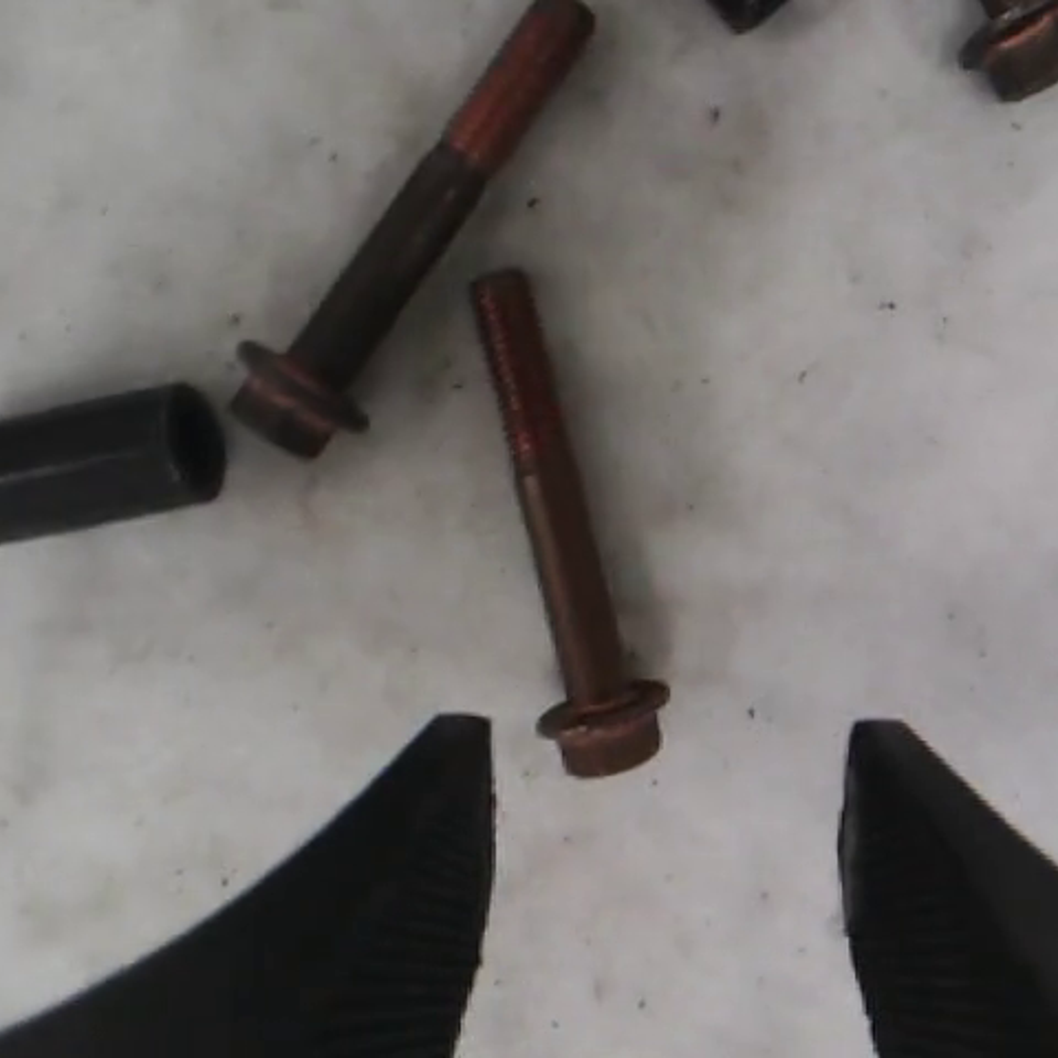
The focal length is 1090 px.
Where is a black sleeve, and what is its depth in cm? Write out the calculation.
Position in the image: (80, 459)
Edge pixels: (70, 405), (95, 526)
Apparent size = √((95 − 70)² + (526 − 405)²) = 124 px
True size ≈ 1.7 cm
Depth = focal length × true size / apparent size = 1090 × 1.7 / 124 = 14.9 cm
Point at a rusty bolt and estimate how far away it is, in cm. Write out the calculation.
Position in the image: (574, 530)
Edge pixels: (546, 347), (612, 774)
Apparent size = √((612 − 546)² + (774 − 347)²) = 432 px
True size ≈ 6.3 cm
Depth = focal length × true size / apparent size = 1090 × 6.3 / 432 = 15.9 cm
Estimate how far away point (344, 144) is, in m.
0.16
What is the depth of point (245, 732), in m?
0.17
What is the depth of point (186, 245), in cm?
16.3
